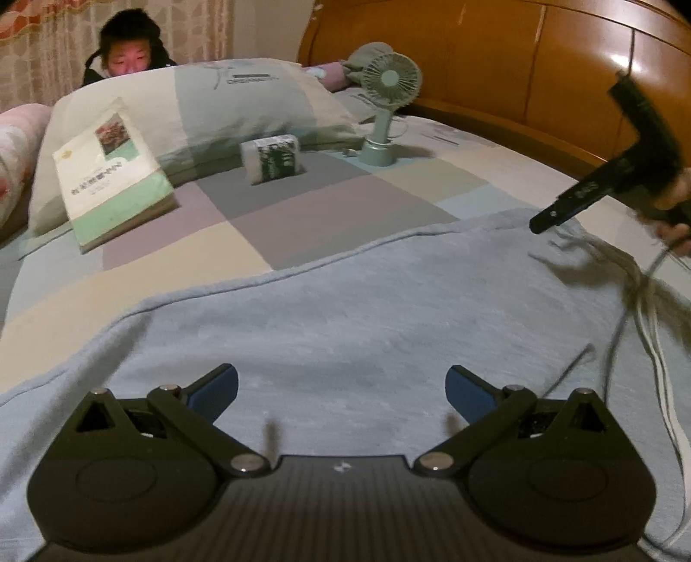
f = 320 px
Operator: Is the green desk fan located at column 386, row 108 in excess of 90 cm from the lens?
Robot: No.
Operator: Tell me how far into the scene the book located at column 114, row 173 sits, measured from the camera. Measure in centimeters.
Robot: 37.7
Operator: Range to the garment located at column 345, row 311 (centimeters)?
Robot: 25.9
Operator: What's the z-distance of the pillow located at column 242, row 99 from the camera (centimeters)?
Robot: 48.5
Operator: Give me the range from the camera to the small packet located at column 274, row 157. Measure in centimeters.
Robot: 44.2
Operator: Compare the bedsheet located at column 310, row 215 with the wooden headboard located at column 518, row 57: which one is closer to the camera?
Robot: bedsheet
Operator: Estimate the distance from the camera to the point at column 297, row 42. Measure in centimeters.
Robot: 151.6
Operator: Ranking the point at column 135, row 67 and the point at column 505, row 287 by distance from the camera, which comes out farther?
Robot: point at column 135, row 67
